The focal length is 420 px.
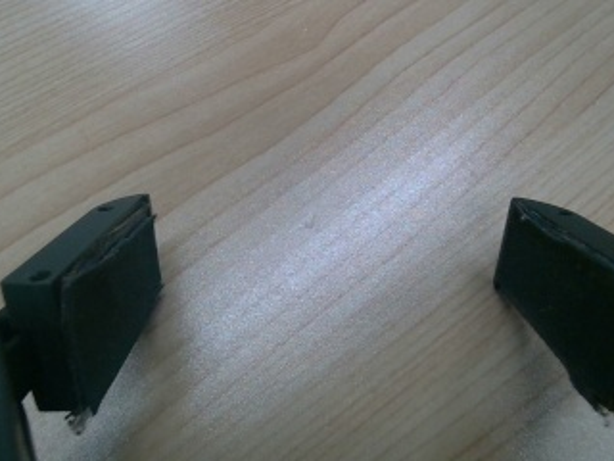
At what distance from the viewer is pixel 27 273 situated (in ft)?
0.20

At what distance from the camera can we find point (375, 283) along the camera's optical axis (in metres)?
0.10

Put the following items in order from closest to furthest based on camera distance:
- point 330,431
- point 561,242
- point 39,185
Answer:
point 561,242
point 330,431
point 39,185

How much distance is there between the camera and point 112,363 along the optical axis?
0.241 ft

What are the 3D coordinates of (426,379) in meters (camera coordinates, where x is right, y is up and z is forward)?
(0.027, -0.034, 0.095)

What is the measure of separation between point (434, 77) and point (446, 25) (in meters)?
0.02

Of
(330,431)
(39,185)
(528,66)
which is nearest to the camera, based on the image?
(330,431)

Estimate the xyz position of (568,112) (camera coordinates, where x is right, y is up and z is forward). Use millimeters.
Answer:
(80, 36, 127)

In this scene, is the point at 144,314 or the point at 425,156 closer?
the point at 144,314

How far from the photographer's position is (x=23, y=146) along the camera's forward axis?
0.379ft

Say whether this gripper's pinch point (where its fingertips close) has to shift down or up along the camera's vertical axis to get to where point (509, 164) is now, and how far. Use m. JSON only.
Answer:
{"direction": "up", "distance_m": 0.021}

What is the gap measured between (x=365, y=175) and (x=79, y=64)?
95 mm

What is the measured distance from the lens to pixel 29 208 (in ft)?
0.35

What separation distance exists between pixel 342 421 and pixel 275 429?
15 mm

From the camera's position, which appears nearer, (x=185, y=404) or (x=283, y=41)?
(x=185, y=404)

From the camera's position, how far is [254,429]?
8.9 centimetres

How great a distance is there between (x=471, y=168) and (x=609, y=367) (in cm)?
6.8

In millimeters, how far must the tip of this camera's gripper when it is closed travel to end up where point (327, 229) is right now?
5

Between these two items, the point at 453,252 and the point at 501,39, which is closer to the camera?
the point at 453,252

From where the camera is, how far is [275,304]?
0.10 m

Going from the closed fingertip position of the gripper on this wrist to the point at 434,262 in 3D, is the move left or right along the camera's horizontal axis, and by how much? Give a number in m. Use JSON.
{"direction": "right", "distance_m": 0.024}

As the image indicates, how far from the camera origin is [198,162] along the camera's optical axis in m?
0.12

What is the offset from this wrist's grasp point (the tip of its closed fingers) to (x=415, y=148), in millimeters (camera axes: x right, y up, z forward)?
(23, 25, 8)

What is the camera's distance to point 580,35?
141mm

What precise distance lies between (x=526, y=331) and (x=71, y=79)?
0.477 ft

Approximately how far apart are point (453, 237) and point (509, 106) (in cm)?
4.9

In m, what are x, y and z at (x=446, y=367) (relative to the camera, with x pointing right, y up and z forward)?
(0.032, -0.032, 0.096)
